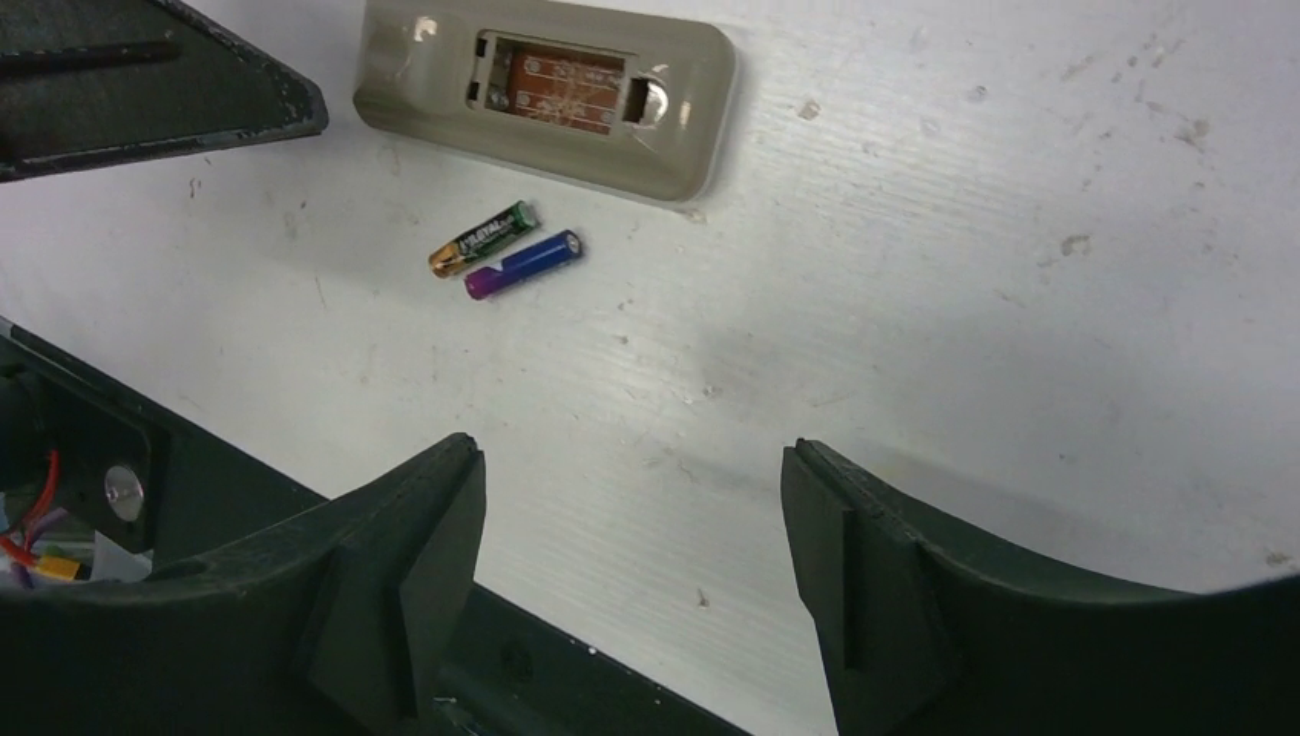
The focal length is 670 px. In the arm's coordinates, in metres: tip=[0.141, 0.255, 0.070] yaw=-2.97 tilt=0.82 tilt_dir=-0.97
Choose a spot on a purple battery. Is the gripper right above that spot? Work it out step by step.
Purple battery: pixel (543, 256)
Where the gripper would land: (720, 396)
Offset right in the picture ≈ -0.058 m
Offset up in the picture ≈ 0.044 m
Picture right, in the arm's axes = (cos(yaw), sin(yaw)) = (cos(-2.97), sin(-2.97)) = (-0.985, -0.171)
Picture up, in the arm's axes = (-sin(yaw), cos(yaw)) = (0.171, -0.985)
Move = offset right · picture right + offset up · picture up = -0.058 · (-0.985, -0.171) + 0.044 · (0.171, -0.985) = (0.065, -0.033) m
Target = tip + move = (0.141, 0.255) + (0.065, -0.033) = (0.206, 0.222) m
Distance to move = √(0.065² + (-0.033)²) = 0.073 m
Lined up (within 0.02 m)? 0.073 ≥ 0.02, so no
